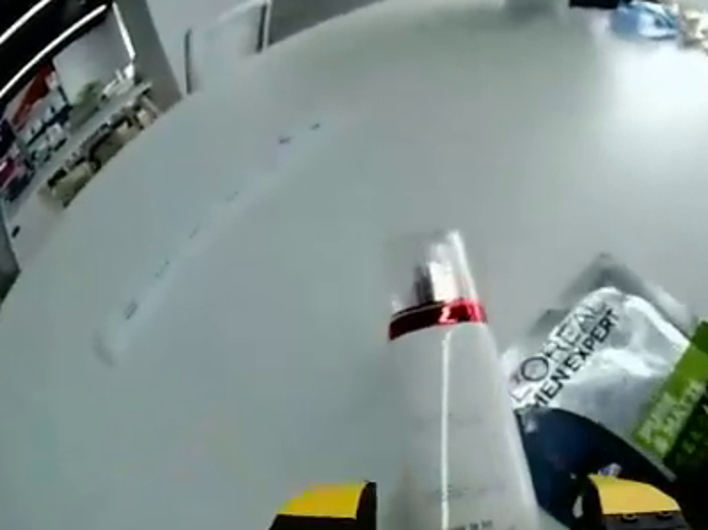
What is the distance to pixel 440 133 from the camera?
0.284 meters

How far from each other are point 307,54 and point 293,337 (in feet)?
1.976

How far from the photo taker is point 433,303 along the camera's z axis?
134mm

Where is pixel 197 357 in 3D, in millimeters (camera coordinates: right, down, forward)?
(-97, 50, 209)

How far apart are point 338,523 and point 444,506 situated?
3.1 cm

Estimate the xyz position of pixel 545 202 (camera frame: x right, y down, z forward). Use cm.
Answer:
(11.2, -4.0, 20.3)

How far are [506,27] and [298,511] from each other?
2.200 ft

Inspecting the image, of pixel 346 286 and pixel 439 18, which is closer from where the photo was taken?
pixel 346 286

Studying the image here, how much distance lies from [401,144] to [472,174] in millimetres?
74

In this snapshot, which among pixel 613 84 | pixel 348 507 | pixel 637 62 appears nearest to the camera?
pixel 348 507

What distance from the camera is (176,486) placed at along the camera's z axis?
0.160 metres

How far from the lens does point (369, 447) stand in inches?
5.65

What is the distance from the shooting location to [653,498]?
0.189 ft

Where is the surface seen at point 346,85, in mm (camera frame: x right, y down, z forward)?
(-21, -216, 422)

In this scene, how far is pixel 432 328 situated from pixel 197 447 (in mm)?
140

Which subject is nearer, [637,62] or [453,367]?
[453,367]

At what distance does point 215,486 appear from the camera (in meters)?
0.154

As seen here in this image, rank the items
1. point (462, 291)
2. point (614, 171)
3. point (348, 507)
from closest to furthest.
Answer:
1. point (348, 507)
2. point (462, 291)
3. point (614, 171)

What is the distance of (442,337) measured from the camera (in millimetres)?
123

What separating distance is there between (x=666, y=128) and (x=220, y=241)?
1.247 feet

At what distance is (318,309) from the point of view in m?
0.201

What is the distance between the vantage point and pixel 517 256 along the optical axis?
7.18 inches
